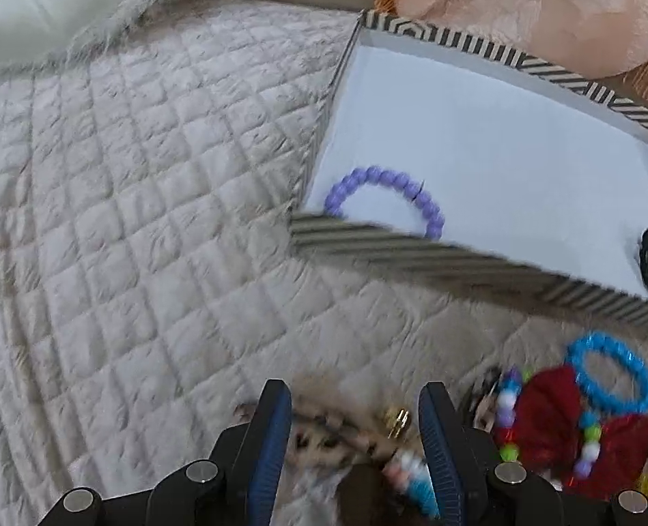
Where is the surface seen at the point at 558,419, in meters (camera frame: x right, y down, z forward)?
(0.114, 0.075, 0.172)

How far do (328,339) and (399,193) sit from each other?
0.344 feet

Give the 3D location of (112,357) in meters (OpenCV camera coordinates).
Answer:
(-0.112, 0.047, 0.198)

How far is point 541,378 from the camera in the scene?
180 mm

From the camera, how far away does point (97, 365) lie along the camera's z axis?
0.194 m

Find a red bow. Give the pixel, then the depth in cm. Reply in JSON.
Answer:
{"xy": [570, 429], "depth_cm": 16.9}

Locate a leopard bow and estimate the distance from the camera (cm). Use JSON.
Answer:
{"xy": [337, 434], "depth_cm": 16.4}

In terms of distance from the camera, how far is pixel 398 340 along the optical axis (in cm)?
21.4

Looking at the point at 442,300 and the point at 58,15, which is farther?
the point at 58,15

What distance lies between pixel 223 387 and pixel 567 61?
1.387 ft

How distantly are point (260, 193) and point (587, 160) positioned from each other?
266mm

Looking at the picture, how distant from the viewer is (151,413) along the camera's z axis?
18.4cm

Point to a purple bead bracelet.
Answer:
(385, 196)

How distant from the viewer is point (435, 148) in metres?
0.282

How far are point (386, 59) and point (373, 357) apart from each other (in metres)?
0.259

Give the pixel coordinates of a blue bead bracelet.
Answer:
(610, 370)

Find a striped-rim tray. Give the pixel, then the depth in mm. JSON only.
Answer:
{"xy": [426, 257], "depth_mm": 216}

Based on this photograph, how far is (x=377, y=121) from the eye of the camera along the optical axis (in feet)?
0.955

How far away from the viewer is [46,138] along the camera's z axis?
0.275 m

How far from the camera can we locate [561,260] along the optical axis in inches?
9.66

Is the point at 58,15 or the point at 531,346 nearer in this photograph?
the point at 531,346

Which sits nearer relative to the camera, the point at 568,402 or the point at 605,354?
the point at 568,402
